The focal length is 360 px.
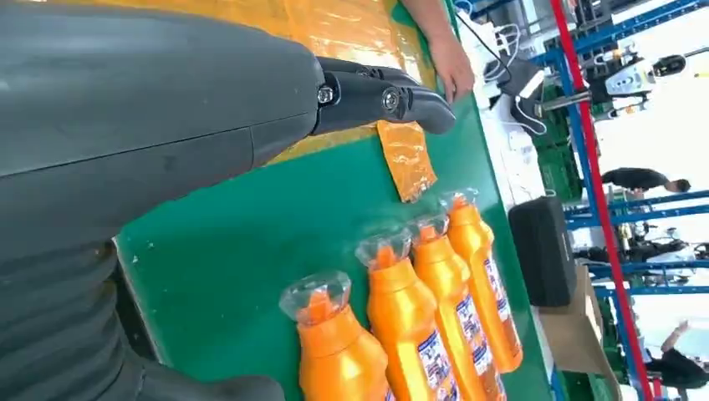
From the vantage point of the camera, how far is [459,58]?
631 millimetres

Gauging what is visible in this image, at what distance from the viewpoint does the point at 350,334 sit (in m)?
0.30

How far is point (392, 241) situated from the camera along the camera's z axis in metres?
0.37

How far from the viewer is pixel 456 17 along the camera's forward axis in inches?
28.40

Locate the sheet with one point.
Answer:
(334, 25)

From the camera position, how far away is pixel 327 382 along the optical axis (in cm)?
28.8

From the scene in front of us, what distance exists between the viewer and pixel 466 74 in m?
0.64

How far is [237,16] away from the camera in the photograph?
1.074ft

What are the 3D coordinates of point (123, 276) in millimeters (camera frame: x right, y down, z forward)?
(-149, 46, 222)

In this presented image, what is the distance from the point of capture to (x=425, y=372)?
36.7cm
